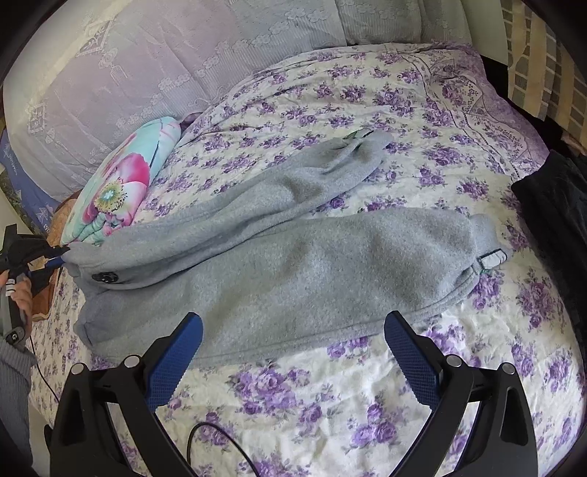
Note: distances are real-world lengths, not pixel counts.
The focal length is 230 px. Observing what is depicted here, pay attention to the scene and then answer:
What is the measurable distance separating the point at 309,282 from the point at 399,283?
0.089m

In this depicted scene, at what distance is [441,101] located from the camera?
0.380m

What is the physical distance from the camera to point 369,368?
0.590ft

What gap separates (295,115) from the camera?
0.485 meters

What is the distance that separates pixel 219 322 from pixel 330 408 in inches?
5.75

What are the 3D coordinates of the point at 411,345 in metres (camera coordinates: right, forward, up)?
(0.050, 0.082, -0.041)

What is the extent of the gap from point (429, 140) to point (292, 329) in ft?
1.336

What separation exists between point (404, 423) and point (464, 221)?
0.675 ft

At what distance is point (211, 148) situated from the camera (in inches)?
21.30

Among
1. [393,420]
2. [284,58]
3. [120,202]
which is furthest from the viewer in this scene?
[284,58]

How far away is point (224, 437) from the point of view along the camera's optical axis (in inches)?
6.38

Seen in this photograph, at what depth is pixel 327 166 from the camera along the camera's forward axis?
314mm

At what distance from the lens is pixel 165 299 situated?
26.8 cm

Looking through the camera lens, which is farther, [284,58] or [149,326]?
[284,58]

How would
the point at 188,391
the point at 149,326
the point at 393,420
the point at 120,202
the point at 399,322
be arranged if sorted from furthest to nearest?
the point at 120,202 → the point at 149,326 → the point at 188,391 → the point at 393,420 → the point at 399,322

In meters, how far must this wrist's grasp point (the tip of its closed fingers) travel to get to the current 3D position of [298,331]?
0.090

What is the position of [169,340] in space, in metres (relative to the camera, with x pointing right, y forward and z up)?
(-0.055, 0.082, -0.039)

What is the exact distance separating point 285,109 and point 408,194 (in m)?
0.397

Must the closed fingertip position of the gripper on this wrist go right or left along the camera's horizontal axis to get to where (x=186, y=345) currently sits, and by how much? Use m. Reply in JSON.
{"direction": "left", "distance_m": 0.053}

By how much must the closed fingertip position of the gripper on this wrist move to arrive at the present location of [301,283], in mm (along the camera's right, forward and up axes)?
(5, 96, 3)

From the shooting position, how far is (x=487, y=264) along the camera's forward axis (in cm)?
17.7

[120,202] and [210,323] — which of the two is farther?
[120,202]

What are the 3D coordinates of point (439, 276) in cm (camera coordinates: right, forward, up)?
(13.2, 17.6, -2.4)

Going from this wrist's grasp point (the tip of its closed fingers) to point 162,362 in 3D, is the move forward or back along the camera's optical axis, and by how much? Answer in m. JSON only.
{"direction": "back", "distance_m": 0.059}

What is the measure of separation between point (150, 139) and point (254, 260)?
558 mm

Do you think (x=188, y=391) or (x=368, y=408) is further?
(x=188, y=391)

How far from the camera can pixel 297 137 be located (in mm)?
452
